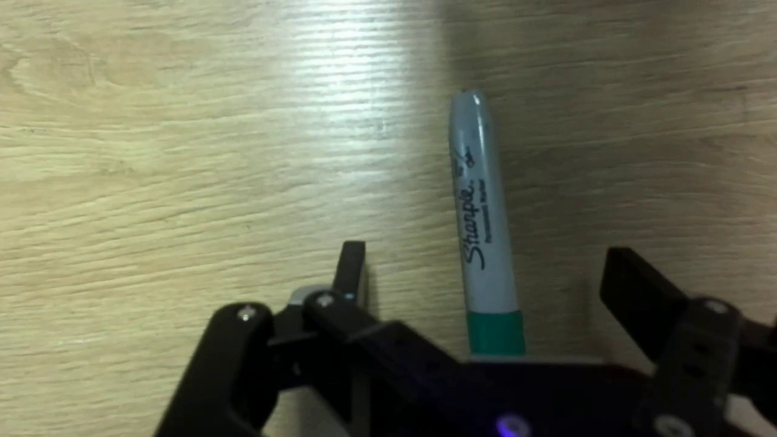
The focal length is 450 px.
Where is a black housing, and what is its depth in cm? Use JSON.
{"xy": [558, 391], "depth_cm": 8.8}
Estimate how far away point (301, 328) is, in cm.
11.4
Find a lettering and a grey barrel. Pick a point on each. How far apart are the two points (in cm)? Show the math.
Lettering: at (471, 225), depth: about 18.2 cm
Grey barrel: at (491, 291), depth: about 17.8 cm
Difference in the image plane: about 2.7 cm
Depth difference = 18.2 - 17.8 = 0.4 cm
Distance = sqrt(difference in the image plane^2 + depth difference^2) = sqrt(2.7^2 + 0.4^2) = 2.7 cm
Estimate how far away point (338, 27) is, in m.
0.193
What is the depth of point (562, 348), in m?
0.189
